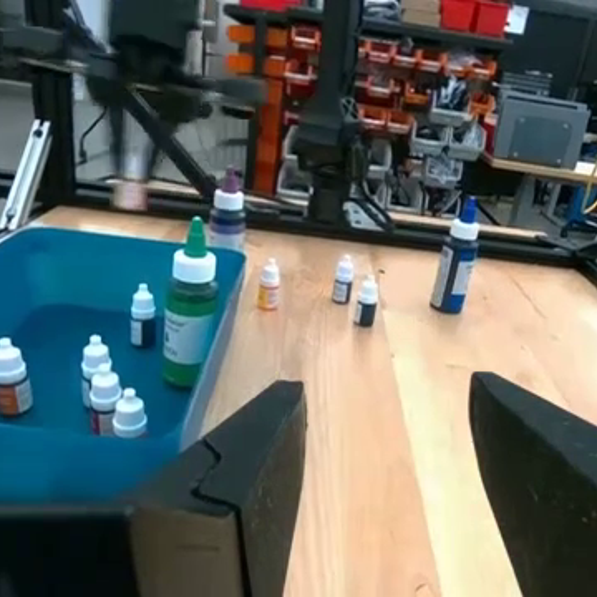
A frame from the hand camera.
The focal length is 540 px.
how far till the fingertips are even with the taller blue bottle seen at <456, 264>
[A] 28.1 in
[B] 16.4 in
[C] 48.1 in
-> B
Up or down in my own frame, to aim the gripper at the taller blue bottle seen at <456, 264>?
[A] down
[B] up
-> A
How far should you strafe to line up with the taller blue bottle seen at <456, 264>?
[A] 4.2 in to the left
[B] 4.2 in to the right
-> B
